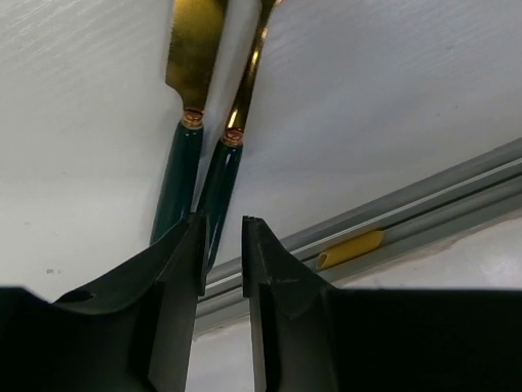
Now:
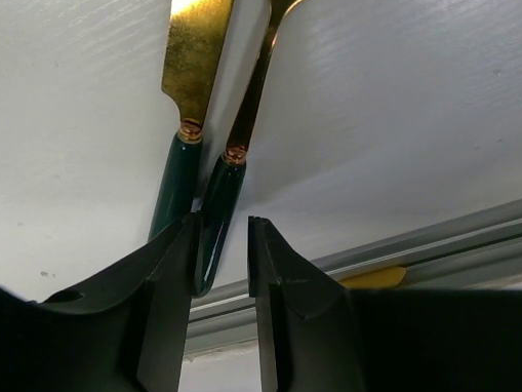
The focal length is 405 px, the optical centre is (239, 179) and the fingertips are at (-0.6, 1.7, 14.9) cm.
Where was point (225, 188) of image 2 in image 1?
[225, 168]
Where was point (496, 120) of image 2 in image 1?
[452, 90]
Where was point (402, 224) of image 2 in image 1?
[376, 189]
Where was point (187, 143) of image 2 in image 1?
[189, 129]
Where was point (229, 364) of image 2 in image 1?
[232, 339]
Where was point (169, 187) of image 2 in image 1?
[174, 172]
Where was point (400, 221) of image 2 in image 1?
[374, 185]
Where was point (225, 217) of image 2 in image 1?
[224, 196]
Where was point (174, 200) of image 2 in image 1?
[179, 184]
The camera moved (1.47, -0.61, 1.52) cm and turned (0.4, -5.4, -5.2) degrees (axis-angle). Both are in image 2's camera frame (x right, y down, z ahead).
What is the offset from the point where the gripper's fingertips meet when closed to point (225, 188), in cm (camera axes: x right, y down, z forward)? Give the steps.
Same point in image 1: (225, 168)
Lens distortion: small
Without the rotation = (225, 168) rotated by (-0.4, 5.4, 5.2) degrees = (264, 171)
Shift in x = 264 - 225 = 39 px
Pixels from centre = 264 - 239 = 25 px
Depth = (focal length · move right - pixels from centre · move ahead) / shift = (405 · 1.47 - 25 · 1.52) / 39 = (595.35 - 38) / 39 = 557.35 / 39 = 14.3 cm
Right of the camera = (x - centre x) · depth / focal length = (225 - 239) · 14.3 / 405 = -0.5 cm
Down from the camera = (y - centre y) · depth / focal length = (188 - 179) · 14.3 / 405 = 0.3 cm
Offset = (right, down, depth) - fingertips = (-0.5, 0.3, 14.3) - (-0.6, 1.7, 14.9) = (0.1, -1.4, -0.6) cm
If I closed now, would that point be between the fingertips? maybe
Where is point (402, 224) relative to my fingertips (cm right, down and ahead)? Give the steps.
Same point in image 1: (376, 189)
Lens distortion: small
Without the rotation = (376, 189) rotated by (-0.4, 5.4, 5.2) degrees = (418, 207)
Shift in y = 207 - 224 = -17 px
Pixels from centre = 207 - 179 = 28 px
Depth = (focal length · move down - pixels from centre · move ahead) / shift = (405 · (-0.61) - 28 · 1.52) / (-17) = (-247.05 - 42.56) / (-17) = -289.61 / (-17) = 17.0 cm
Right of the camera = (x - centre x) · depth / focal length = (402 - 239) · 17.0 / 405 = 6.8 cm
Down from the camera = (y - centre y) · depth / focal length = (224 - 179) · 17.0 / 405 = 1.9 cm
Offset = (right, down, depth) - fingertips = (6.8, 1.9, 17.0) - (-0.6, 1.7, 14.9) = (7.4, 0.2, 2.1) cm
If I closed now, would that point be between the fingertips? no
